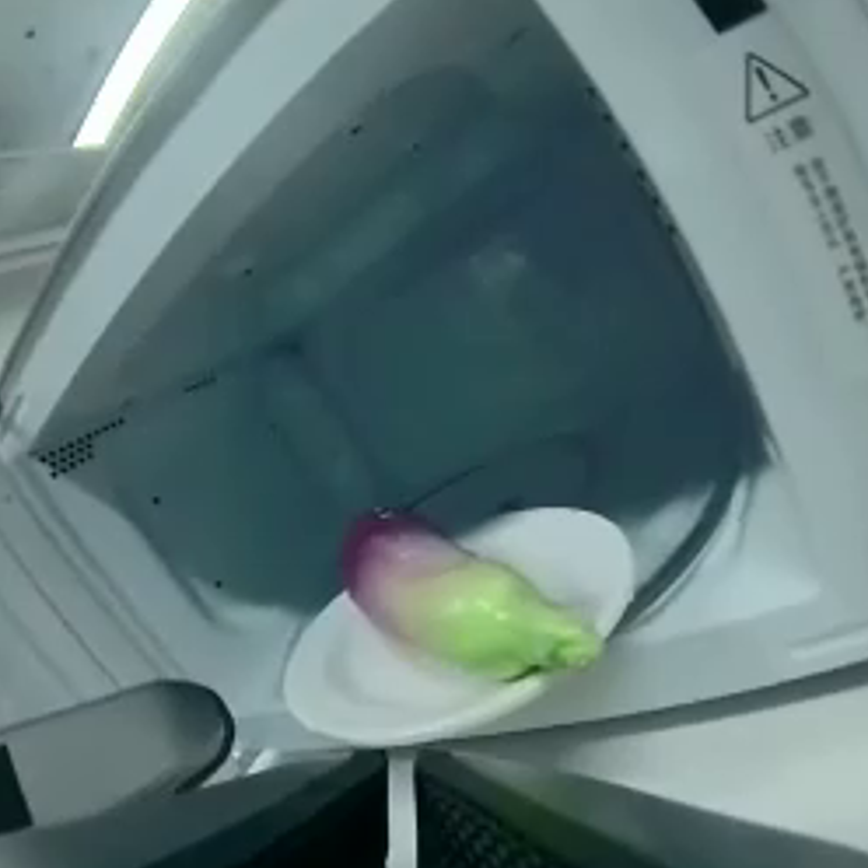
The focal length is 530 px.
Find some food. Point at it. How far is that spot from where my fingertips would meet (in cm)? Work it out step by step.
Where the fingertips would meet: pixel (363, 752), depth ≈ 10.7 cm
Food: pixel (442, 600), depth ≈ 12.3 cm
Forward = object depth - fingertip depth = 12.3 - 10.7 = 1.6 cm
Right of the fingertips ≈ 1.8 cm
Down from the fingertips ≈ -3.0 cm
Total distance = √(forward² + right² + down²) = √(1.6² + 1.8² + (-3.0)²) = 3.8 cm
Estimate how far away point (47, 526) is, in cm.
24.0
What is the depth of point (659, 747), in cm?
16.1
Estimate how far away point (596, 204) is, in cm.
29.0
